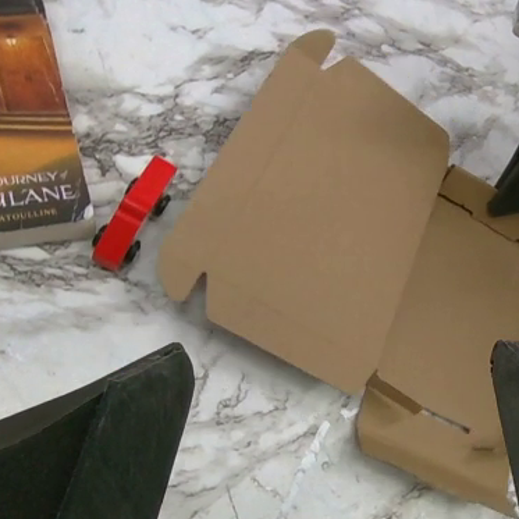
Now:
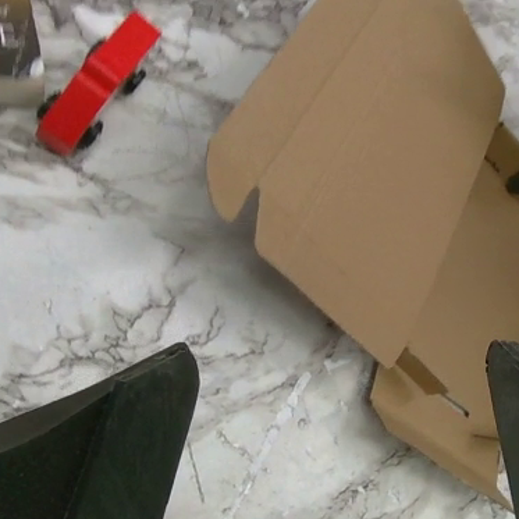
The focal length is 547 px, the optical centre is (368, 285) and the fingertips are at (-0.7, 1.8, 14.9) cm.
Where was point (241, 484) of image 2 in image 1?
out of view
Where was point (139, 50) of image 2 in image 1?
[162, 182]
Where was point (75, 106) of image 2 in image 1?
[116, 234]
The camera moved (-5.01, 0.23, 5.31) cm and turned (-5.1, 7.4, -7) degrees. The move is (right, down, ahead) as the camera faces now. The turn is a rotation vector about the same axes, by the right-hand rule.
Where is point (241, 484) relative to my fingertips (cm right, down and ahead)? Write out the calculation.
Same point in image 1: out of view, so can't triangulate
Depth ≈ 28.1 cm
Right of the camera = (x - centre x) · depth / focal length = (241 - 368) · 28.1 / 547 = -6.5 cm
Down from the camera = (y - centre y) · depth / focal length = (484 - 285) · 28.1 / 547 = 10.2 cm
Offset = (right, down, depth) - fingertips = (-6.5, 10.2, 28.1) - (-0.7, 1.8, 14.9) = (-5.8, 8.4, 13.2) cm
Between the fingers? no
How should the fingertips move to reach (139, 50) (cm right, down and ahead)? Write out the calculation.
Same point in image 1: (162, 182)
Lens distortion: small
Corrected for the turn = (162, 182) rotated by (5.1, -7.4, 7) degrees = (89, 92)
Parallax in x = 89 - 139 = -50 px
Pixels from centre = 89 - 368 = -279 px
Depth = (focal length · move right - pixels from centre · move ahead) / parallax = (547 · (-5.01) - (-279) · 5.31) / (-50) = (-2740.47 - (-1481.49)) / (-50) = -1258.98 / (-50) = 25.2 cm
Right of the camera = (x - centre x) · depth / focal length = (139 - 368) · 25.2 / 547 = -10.5 cm
Down from the camera = (y - centre y) · depth / focal length = (50 - 285) · 25.2 / 547 = -10.8 cm
Offset = (right, down, depth) - fingertips = (-10.5, -10.8, 25.2) - (-0.7, 1.8, 14.9) = (-9.8, -12.6, 10.3) cm
Between the fingers? no
